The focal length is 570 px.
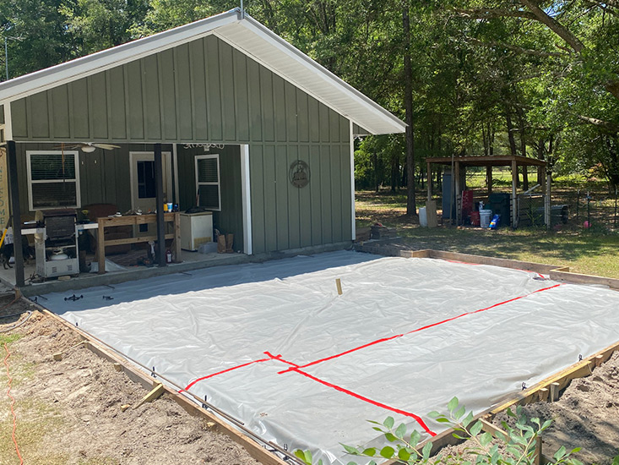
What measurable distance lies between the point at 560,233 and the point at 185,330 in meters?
11.3

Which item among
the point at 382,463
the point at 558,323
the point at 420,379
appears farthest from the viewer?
the point at 558,323

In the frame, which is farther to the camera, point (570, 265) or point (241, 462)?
point (570, 265)

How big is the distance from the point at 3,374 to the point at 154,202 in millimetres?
7419

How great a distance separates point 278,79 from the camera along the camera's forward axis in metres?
11.0

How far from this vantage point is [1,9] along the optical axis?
2109 cm

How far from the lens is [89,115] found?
28.4 ft

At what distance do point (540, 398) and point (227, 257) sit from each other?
23.3 feet

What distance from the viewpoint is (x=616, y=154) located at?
87.7 ft

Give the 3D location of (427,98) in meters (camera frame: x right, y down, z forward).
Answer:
(4.60, -5.20, 22.02)

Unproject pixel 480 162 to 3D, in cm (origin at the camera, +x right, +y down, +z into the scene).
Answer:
(500, -203, 1652)

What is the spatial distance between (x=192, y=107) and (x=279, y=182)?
231cm

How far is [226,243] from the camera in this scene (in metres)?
11.2

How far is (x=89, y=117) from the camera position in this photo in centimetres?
866

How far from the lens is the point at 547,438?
3759mm

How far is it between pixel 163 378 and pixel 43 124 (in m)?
5.06

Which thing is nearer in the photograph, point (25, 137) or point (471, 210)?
point (25, 137)

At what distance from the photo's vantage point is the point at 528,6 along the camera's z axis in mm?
13492

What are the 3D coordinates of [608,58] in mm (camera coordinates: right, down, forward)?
(6396, -3714, 12138)

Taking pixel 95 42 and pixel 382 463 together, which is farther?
pixel 95 42

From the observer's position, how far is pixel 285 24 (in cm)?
2156

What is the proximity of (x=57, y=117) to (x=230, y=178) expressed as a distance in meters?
3.58

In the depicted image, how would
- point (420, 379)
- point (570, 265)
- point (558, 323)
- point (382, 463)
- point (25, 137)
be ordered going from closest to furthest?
point (382, 463), point (420, 379), point (558, 323), point (25, 137), point (570, 265)
